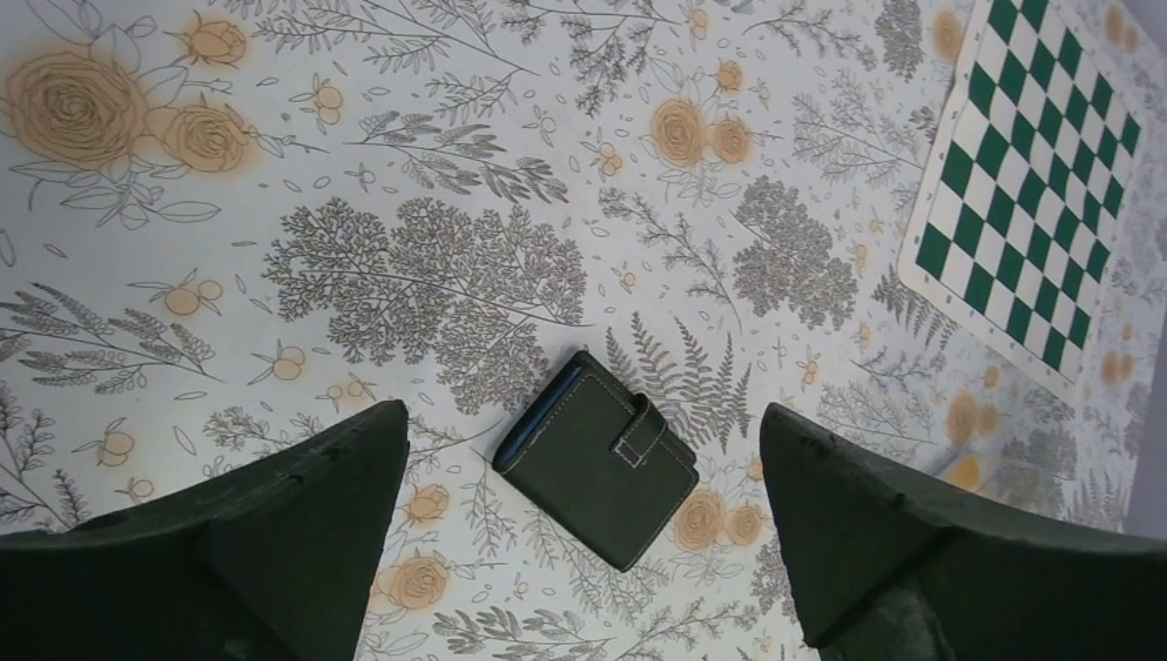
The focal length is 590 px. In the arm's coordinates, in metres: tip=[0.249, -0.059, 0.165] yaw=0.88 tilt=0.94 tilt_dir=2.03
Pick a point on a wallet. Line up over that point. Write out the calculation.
Wallet: pixel (599, 459)
Where the gripper would land: (425, 363)
Gap right in the image ≈ 0.085 m
Gap up in the image ≈ -0.053 m
Image right, in the arm's axes = (cos(yaw), sin(yaw)) = (cos(0.88), sin(0.88)) = (0.637, 0.771)
Image up, in the arm's axes = (-sin(yaw), cos(yaw)) = (-0.771, 0.637)
Move = gap right × image right + gap up × image up = 0.085 × (0.637, 0.771) + (-0.053) × (-0.771, 0.637) = (0.095, 0.032) m
New position = tip + move = (0.249, -0.059) + (0.095, 0.032) = (0.344, -0.027) m
Length of the move = √(0.095² + 0.032²) = 0.100 m
Lined up before the move (within 0.02 m)? 0.100 ≥ 0.02, so no
